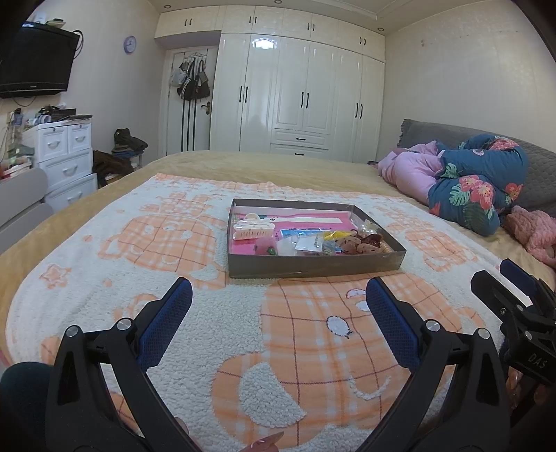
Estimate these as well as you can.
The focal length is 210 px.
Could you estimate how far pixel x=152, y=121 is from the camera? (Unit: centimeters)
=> 256.8 cm.
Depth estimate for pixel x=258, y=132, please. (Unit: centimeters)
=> 260.9 cm.
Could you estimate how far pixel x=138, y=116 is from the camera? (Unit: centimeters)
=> 213.2 cm.
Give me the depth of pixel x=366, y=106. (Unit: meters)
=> 2.561 m.
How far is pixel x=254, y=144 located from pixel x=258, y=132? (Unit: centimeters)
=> 16.7 cm.
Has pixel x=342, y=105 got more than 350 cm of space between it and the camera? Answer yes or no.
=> No.
